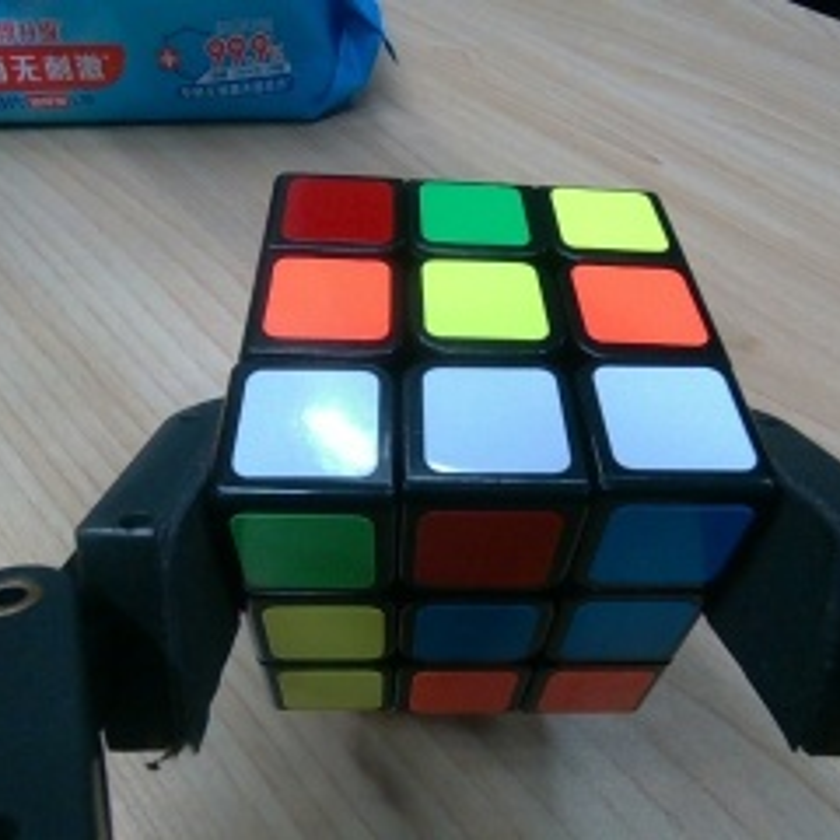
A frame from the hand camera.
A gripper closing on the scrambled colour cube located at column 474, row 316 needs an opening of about 5.2 cm.
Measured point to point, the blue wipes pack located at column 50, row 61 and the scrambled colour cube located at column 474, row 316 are 22.0 cm apart.
